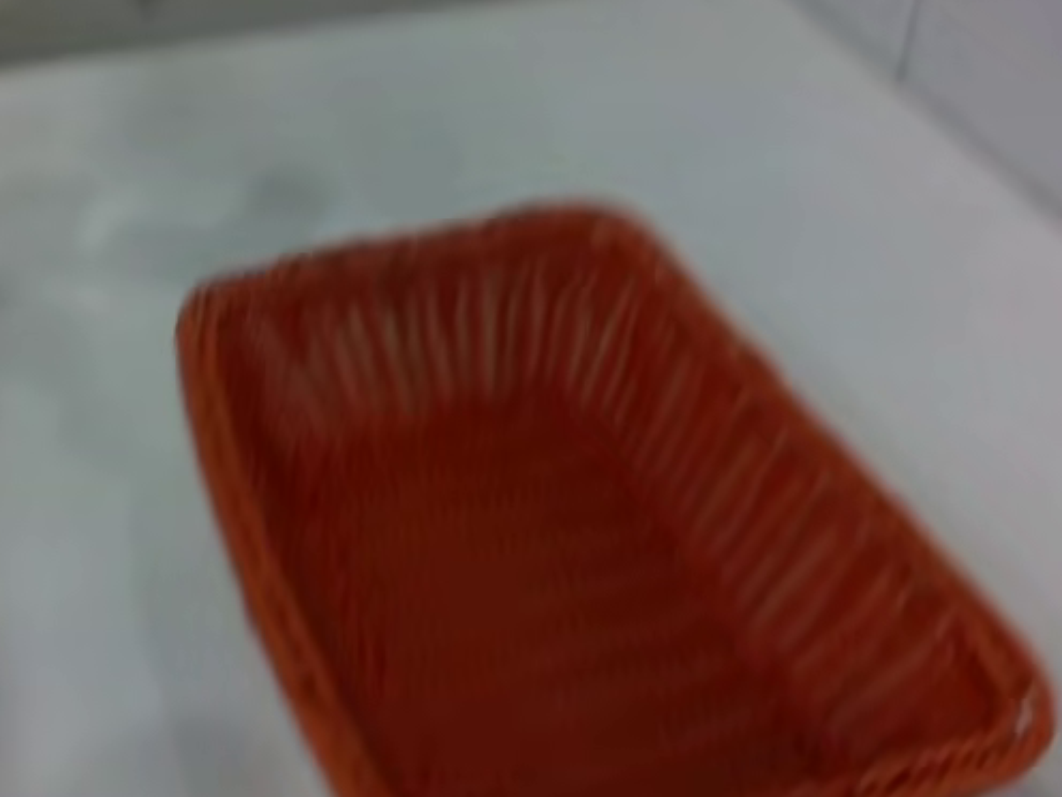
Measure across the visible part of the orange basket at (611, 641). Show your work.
True size ~ 20.1 cm
Edges: (265, 651), (846, 457)
Size in pixels = sqrt((846 - 265)**2 + (651 - 457)**2) = 613 px
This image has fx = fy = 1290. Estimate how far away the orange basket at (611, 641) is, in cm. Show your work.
Depth = focal length * true size / size in pixels = 1290 * 20.1 / 613 = 42.3 cm
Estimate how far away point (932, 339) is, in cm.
61.0
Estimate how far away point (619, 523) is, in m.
0.505
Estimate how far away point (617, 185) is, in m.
0.716
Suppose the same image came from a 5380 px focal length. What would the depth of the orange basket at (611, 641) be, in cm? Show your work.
Depth = focal length * true size / size in pixels = 5380 * 20.1 / 613 = 176.4 cm
